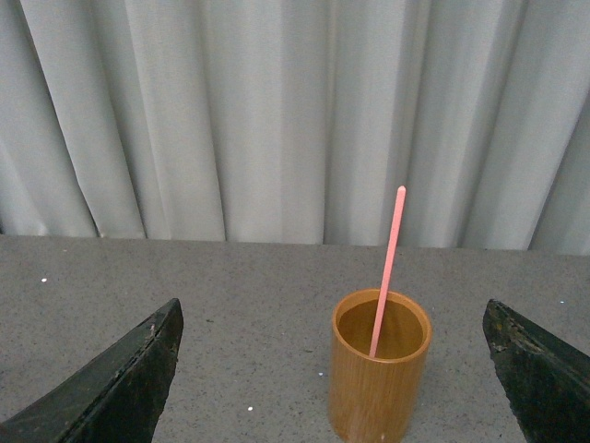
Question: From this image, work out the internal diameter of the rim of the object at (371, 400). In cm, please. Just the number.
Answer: 7.3

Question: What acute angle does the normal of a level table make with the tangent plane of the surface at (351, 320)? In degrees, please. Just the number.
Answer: 9

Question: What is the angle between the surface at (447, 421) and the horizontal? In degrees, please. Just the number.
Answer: 0

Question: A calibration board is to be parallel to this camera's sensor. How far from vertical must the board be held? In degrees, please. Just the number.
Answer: 31

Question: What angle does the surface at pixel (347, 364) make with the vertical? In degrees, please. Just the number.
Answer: 0

